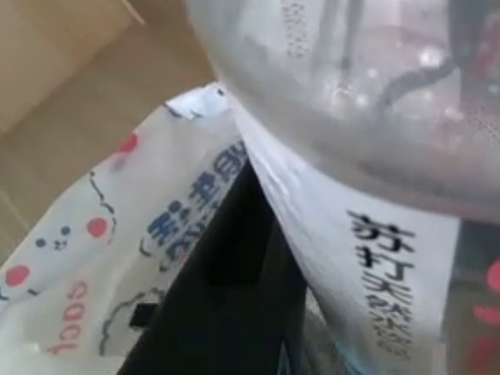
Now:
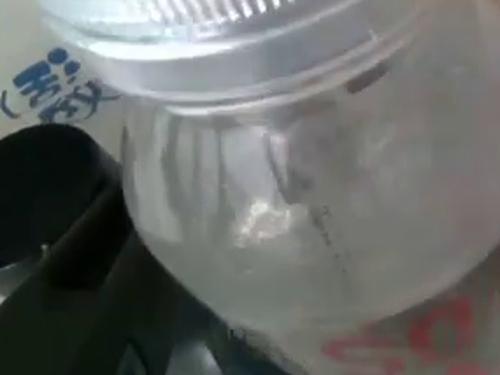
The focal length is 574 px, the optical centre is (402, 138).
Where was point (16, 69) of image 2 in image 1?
[149, 220]
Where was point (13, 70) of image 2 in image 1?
[147, 222]
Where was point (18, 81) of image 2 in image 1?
[150, 229]
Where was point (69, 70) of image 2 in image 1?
[189, 211]
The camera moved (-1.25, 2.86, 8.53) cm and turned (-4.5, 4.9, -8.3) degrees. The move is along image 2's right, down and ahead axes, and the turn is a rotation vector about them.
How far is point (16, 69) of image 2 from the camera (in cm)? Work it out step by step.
In image 1: (149, 220)
Lens distortion: too large to triangulate
Depth ≈ 25.2 cm
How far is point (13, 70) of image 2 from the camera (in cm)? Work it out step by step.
In image 1: (147, 222)
Lens distortion: too large to triangulate
Depth ≈ 25.1 cm
